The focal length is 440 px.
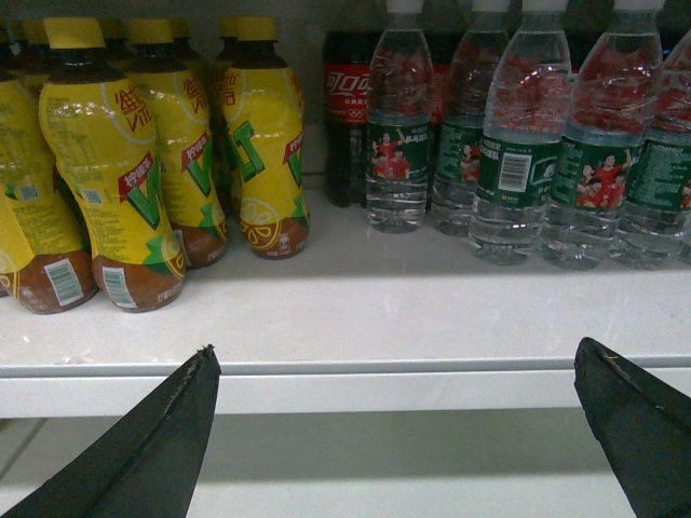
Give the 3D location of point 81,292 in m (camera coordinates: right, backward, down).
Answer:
(-0.221, -0.346, 0.017)

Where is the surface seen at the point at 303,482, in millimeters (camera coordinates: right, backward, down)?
(-58, -491, 241)

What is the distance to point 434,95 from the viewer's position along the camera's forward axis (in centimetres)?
41.6

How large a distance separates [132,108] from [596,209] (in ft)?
1.197

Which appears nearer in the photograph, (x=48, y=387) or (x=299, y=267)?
(x=48, y=387)

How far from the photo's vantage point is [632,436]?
3.26 inches

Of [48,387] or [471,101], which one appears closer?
[48,387]

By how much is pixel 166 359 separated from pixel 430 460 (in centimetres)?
34.9

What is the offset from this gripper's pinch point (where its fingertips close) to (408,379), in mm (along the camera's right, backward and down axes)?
(28, -196, 51)

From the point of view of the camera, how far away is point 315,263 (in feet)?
1.356

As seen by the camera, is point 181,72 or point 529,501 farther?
point 529,501

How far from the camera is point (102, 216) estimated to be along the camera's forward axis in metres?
0.300

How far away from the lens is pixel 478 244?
41.4 cm

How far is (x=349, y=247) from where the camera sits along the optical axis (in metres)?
0.442

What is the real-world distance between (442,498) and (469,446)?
3.06 inches

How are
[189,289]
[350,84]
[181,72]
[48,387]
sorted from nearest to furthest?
[48,387] → [181,72] → [189,289] → [350,84]

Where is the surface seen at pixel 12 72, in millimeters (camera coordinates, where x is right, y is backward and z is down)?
(-242, -303, -141)

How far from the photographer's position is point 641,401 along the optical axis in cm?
7.9

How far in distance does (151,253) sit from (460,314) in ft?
0.798

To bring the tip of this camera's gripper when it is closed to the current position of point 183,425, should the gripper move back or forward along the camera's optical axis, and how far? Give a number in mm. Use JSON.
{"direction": "back", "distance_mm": 20}

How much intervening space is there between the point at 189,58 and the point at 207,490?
0.446 meters

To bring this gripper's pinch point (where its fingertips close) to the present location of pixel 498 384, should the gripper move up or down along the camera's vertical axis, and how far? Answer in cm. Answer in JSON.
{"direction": "down", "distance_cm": 5.6}

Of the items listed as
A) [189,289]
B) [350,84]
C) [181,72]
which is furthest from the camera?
[350,84]

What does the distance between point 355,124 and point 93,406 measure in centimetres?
35.0

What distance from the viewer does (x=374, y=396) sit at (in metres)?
0.300

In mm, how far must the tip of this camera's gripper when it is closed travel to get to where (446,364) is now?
213

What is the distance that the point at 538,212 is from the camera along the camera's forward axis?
0.380 m
